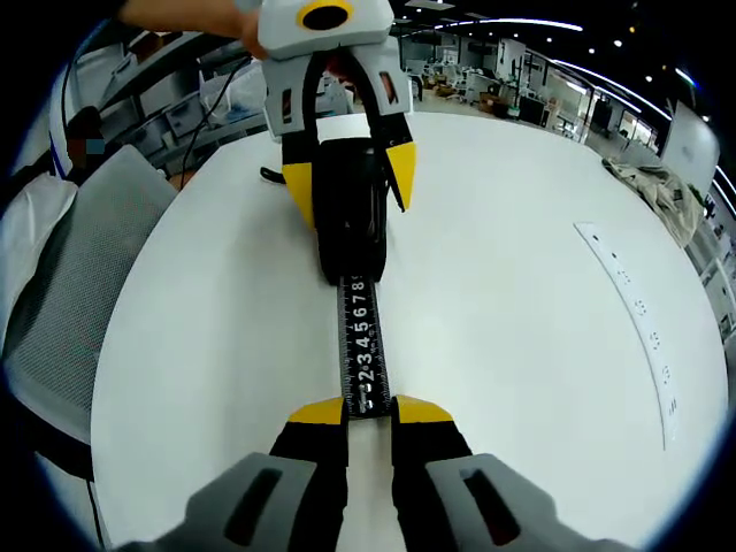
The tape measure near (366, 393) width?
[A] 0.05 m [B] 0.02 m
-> B
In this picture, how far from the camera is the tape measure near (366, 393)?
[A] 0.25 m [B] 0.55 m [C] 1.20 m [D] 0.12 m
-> D
